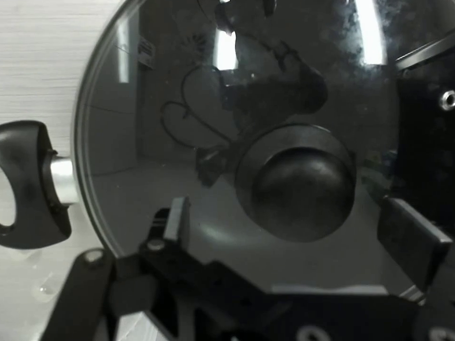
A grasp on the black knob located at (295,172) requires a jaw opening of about 5.3 cm.
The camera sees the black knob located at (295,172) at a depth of 14.9 cm.
